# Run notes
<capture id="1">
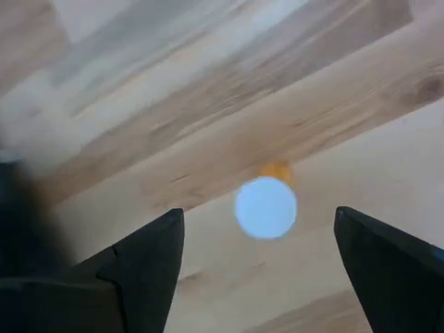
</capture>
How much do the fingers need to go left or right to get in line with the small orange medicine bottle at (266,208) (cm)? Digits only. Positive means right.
+0.4
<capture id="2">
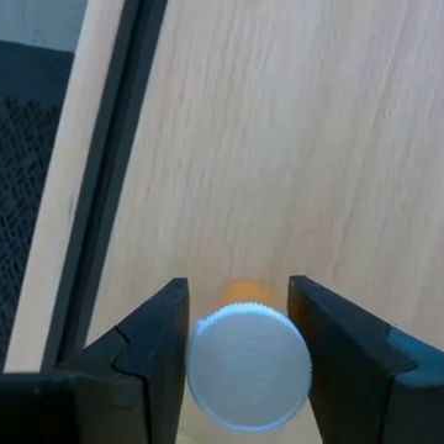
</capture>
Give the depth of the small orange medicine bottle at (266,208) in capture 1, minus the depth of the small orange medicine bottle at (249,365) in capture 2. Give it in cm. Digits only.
5.0
